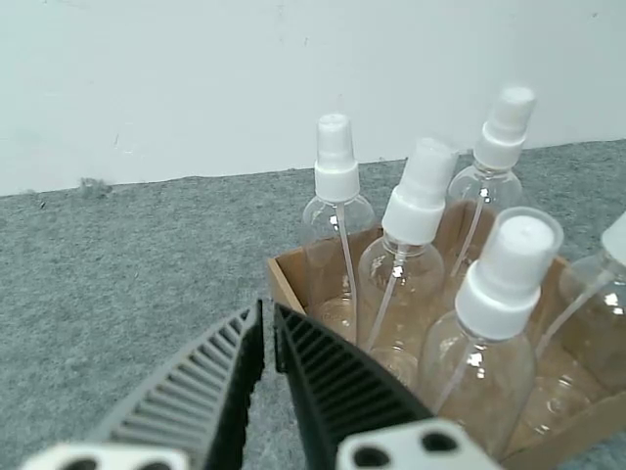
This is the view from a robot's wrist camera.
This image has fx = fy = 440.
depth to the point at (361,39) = 491 millimetres
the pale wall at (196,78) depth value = 508 millimetres
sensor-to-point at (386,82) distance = 523 millimetres
